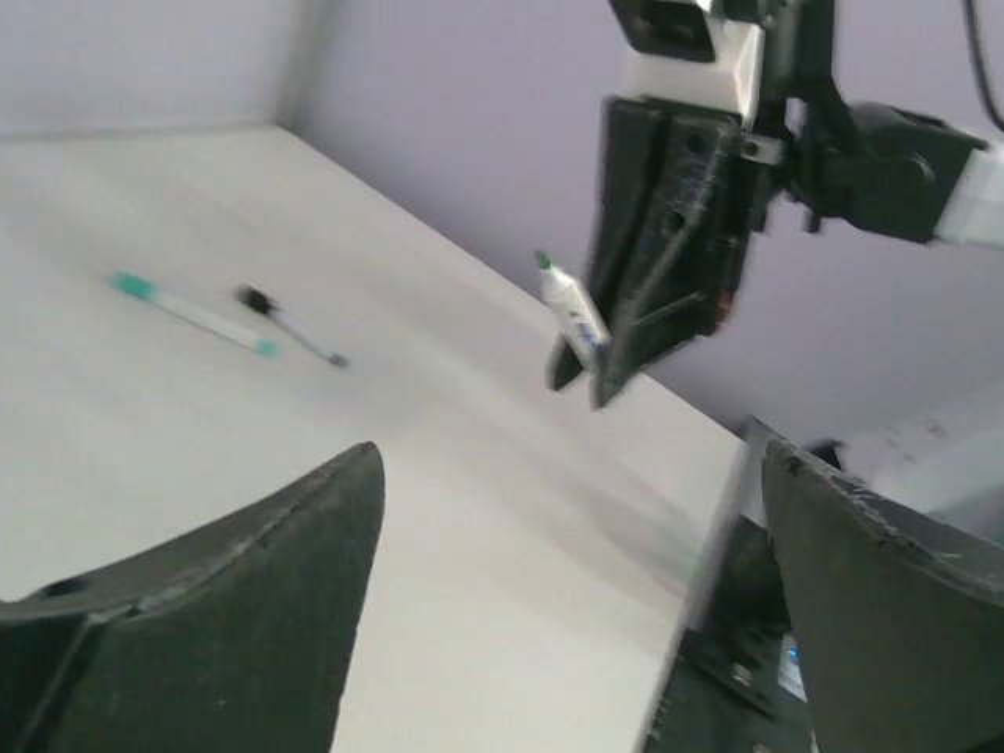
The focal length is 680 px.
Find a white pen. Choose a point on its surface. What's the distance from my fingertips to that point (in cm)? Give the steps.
Where the fingertips would meet: pixel (573, 459), depth ≈ 14.9 cm
White pen: pixel (126, 283), depth ≈ 50.7 cm
Ahead = object depth - fingertip depth = 50.7 - 14.9 = 35.8 cm
Right of the fingertips ≈ -34.3 cm
Down from the fingertips ≈ -9.0 cm
Total distance = sqrt(ahead^2 + right^2 + down^2) = sqrt(35.8^2 + (-34.3)^2 + (-9.0)^2) = 50.4 cm
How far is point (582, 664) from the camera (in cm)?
44.3
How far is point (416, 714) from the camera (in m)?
0.37
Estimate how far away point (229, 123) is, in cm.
79.5
